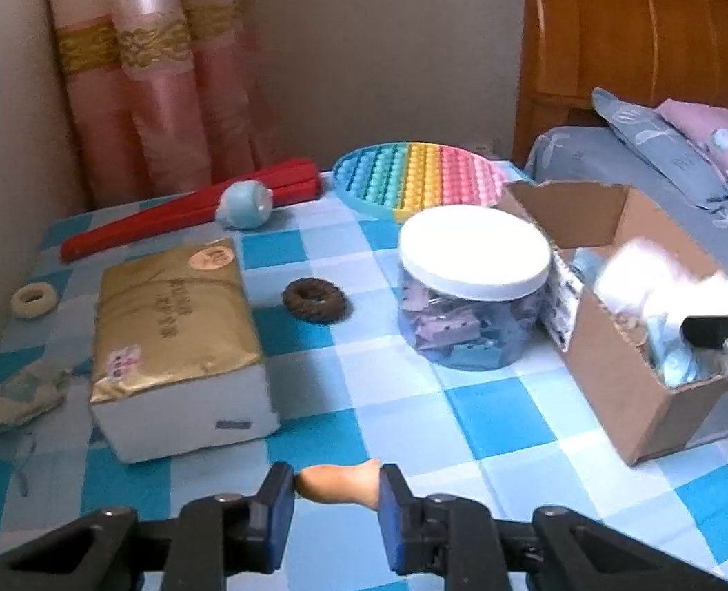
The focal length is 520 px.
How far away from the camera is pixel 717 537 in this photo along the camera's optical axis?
211mm

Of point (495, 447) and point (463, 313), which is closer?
point (495, 447)

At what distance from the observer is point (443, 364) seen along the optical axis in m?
0.32

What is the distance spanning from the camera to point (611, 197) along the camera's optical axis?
40.9 centimetres

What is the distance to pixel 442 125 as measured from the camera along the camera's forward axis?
1263mm

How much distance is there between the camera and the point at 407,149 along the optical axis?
23.87 inches

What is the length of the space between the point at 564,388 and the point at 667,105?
0.95 metres

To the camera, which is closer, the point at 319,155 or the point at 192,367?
the point at 192,367

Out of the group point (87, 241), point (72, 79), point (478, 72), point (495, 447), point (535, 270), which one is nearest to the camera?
point (495, 447)

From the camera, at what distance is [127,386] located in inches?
9.08

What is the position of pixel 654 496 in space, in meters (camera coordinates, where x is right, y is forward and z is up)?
(0.164, 0.237, -0.107)

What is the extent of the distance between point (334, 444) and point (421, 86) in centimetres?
110.4

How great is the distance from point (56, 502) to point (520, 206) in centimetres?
35.8

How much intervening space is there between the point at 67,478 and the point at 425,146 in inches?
20.78

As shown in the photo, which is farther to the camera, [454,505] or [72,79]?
[72,79]

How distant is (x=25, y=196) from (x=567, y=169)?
986 mm

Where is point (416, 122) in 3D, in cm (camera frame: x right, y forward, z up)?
(13.4, 124.3, 43.6)

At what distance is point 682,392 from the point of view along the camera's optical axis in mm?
217

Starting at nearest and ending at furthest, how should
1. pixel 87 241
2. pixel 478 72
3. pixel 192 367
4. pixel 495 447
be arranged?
1. pixel 192 367
2. pixel 495 447
3. pixel 87 241
4. pixel 478 72

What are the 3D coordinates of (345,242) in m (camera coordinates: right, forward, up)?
(-0.016, 0.448, 0.046)

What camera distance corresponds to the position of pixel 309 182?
514mm

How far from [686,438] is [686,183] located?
0.81 meters

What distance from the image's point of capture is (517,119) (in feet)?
3.95
